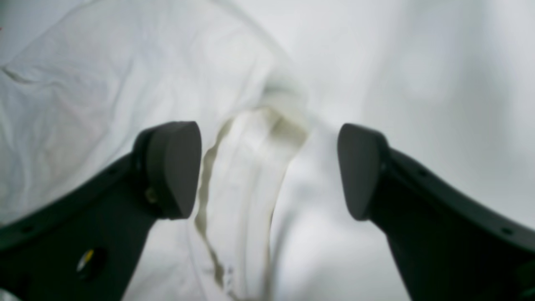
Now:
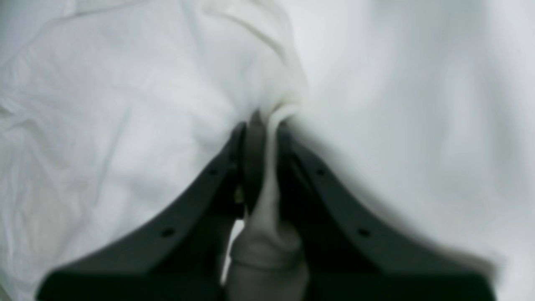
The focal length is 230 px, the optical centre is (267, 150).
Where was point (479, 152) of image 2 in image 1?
[307, 78]
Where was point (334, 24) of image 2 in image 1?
[254, 24]
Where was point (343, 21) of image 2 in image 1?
[258, 23]
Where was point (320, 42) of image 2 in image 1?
[248, 33]
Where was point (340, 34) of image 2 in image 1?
[257, 29]
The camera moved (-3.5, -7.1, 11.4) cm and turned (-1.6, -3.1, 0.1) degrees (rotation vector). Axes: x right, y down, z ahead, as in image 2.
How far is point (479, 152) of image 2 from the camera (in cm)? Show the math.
In image 1: (307, 78)
Lens distortion: small
Without the rotation = (307, 78) rotated by (1.6, 3.1, -0.1) degrees = (320, 70)
Parallax in x = 320 - 479 = -159 px
Pixels from centre = 320 - 267 = 53 px
Depth = (focal length * move right - pixels from centre * move ahead) / parallax = (230 * (-3.5) - 53 * 11.4) / (-159) = (-805 - 604.2) / (-159) = -1409.2 / (-159) = 8.9 cm
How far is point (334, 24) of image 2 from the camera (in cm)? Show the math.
In image 1: (254, 24)
Lens distortion: small
Without the rotation = (254, 24) rotated by (1.6, 3.1, -0.1) degrees = (266, 16)
Parallax in x = 266 - 334 = -68 px
Pixels from centre = 266 - 267 = -1 px
Depth = (focal length * move right - pixels from centre * move ahead) / parallax = (230 * (-3.5) - (-1) * 11.4) / (-68) = (-805 - (-11.4)) / (-68) = -793.6 / (-68) = 11.7 cm
